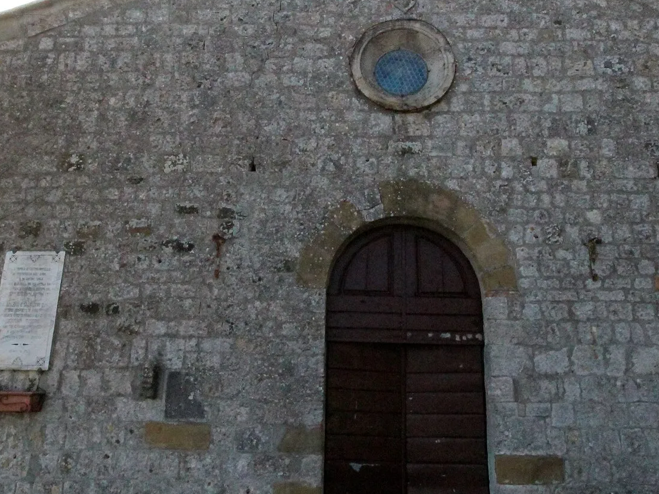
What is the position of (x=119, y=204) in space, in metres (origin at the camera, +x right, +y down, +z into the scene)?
(-1.93, -0.39, 5.73)

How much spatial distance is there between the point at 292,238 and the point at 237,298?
2.36 ft

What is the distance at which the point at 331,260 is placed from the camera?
18.1ft

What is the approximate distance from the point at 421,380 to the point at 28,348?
3432 millimetres

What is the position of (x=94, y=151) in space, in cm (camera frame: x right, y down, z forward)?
(-222, -91, 589)

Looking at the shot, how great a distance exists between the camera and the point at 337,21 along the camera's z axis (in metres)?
6.16

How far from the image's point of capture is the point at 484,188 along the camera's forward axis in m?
5.66

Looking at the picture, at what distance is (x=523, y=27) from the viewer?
611cm

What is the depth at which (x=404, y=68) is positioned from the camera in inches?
244

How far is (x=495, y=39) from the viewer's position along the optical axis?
608 cm

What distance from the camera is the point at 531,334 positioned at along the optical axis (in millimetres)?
5337

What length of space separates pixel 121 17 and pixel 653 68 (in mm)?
5283

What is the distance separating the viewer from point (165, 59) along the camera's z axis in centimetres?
611

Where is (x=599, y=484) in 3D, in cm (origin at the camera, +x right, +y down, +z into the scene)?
(218, 192, 502)

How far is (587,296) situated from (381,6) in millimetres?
3432

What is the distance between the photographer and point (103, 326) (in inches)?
215

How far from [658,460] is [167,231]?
181 inches

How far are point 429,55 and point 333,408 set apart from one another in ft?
11.7
